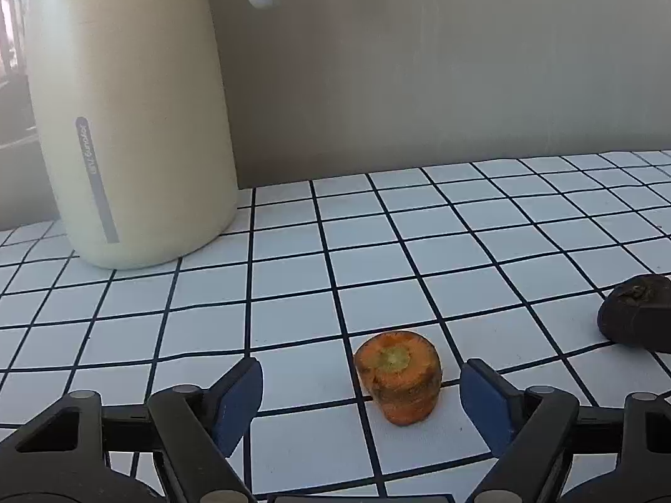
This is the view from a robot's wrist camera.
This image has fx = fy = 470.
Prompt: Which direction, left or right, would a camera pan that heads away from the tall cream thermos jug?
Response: right

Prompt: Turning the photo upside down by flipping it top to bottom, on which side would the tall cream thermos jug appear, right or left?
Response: left

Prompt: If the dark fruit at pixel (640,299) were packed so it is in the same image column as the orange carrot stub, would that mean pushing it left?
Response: yes

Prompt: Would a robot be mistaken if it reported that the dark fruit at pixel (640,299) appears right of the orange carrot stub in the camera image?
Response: no

